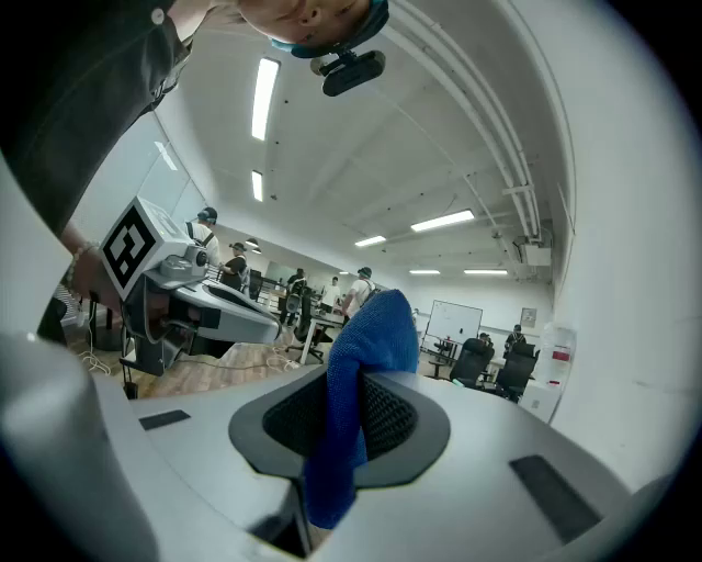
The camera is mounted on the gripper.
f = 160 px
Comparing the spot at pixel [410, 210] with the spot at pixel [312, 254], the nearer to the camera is the spot at pixel [410, 210].
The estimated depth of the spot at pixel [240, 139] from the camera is 2.48m.
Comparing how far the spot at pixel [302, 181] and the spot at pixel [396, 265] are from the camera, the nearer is the spot at pixel [302, 181].
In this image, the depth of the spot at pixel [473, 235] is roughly 3.36m.
